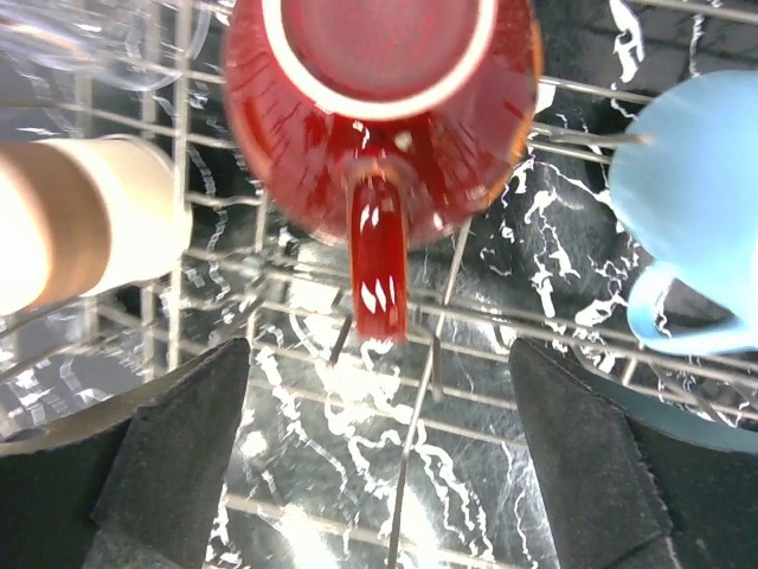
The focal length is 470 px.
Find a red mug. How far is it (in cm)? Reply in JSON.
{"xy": [380, 113], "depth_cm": 12.1}
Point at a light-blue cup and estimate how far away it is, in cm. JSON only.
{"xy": [682, 186], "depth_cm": 16.2}
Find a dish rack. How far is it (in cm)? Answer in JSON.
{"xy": [561, 142], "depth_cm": 25.4}
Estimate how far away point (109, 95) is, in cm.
27.7
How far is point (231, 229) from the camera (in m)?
0.29
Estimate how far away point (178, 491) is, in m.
0.10
